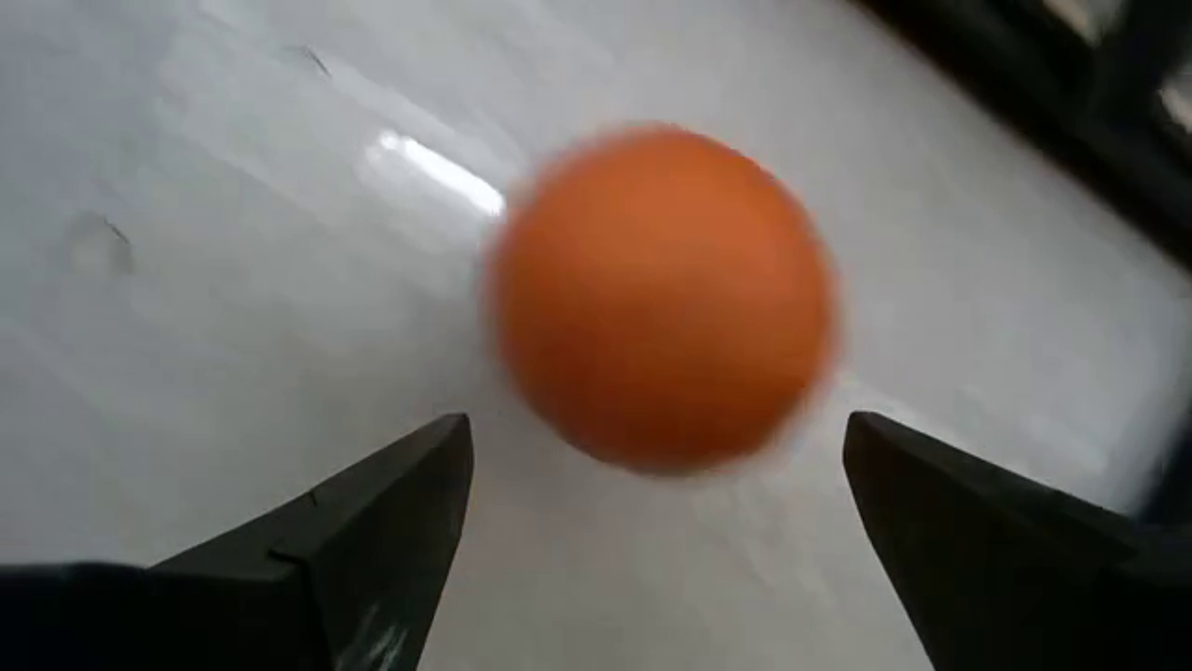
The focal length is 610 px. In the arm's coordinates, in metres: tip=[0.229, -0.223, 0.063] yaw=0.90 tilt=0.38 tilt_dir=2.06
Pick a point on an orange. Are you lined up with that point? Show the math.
Orange: pixel (663, 297)
Spot straight below the gripper: (654, 433)
Offset right in the picture ≈ 0.000 m
Offset up in the picture ≈ 0.026 m
Picture right, in the arm's axes = (cos(yaw), sin(yaw)) = (cos(0.90), sin(0.90)) = (0.622, 0.783)
Picture up, in the arm's axes = (-sin(yaw), cos(yaw)) = (-0.783, 0.622)
Move = offset right × picture right + offset up × picture up = 0.000 × (0.622, 0.783) + 0.026 × (-0.783, 0.622) = (-0.020, 0.016) m
Target = tip + move = (0.229, -0.223) + (-0.020, 0.016) = (0.209, -0.207) m
Distance to move = √((-0.020)² + 0.016²) = 0.026 m
Lined up (within 0.02 m)? 0.026 ≥ 0.02, so no
